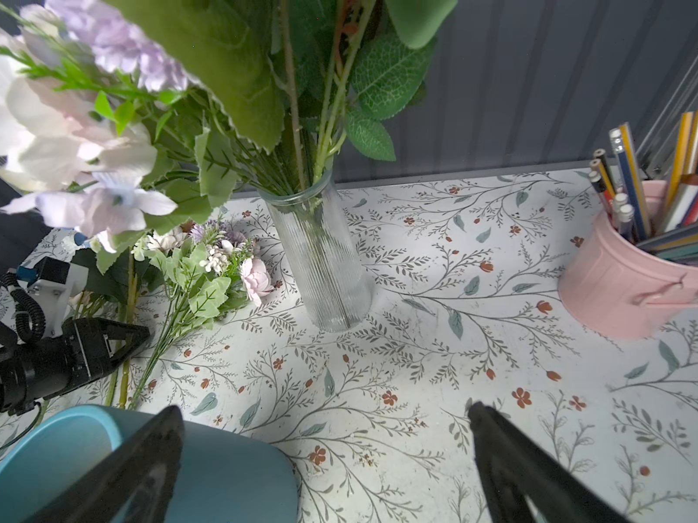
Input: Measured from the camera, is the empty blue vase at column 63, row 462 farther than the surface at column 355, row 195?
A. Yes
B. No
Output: B
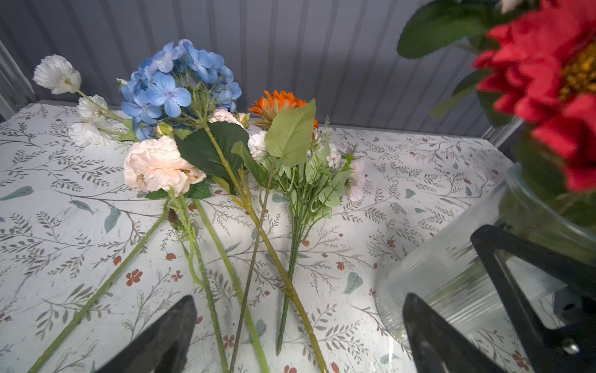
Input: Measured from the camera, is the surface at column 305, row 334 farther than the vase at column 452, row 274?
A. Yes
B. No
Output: A
